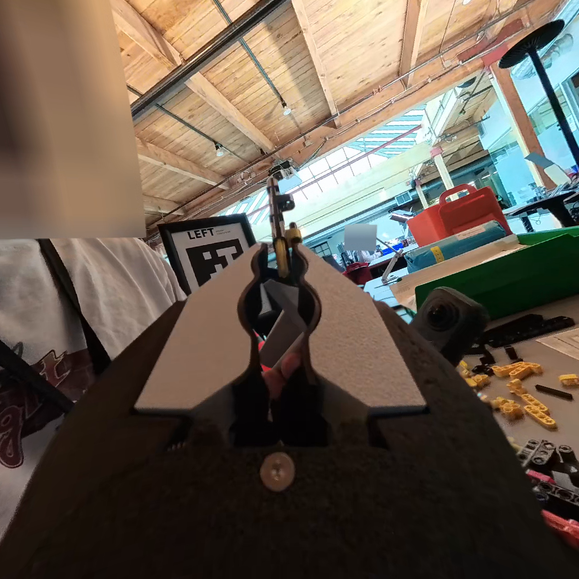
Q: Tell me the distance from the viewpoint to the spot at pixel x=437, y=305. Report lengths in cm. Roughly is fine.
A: 23 cm
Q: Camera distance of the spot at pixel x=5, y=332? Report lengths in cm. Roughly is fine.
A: 21 cm
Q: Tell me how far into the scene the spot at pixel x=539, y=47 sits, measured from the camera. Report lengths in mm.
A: 2187 mm
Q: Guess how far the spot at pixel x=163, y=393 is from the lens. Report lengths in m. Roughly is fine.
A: 0.07 m
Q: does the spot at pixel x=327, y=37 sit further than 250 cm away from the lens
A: yep
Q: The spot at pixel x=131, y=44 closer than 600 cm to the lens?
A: yep
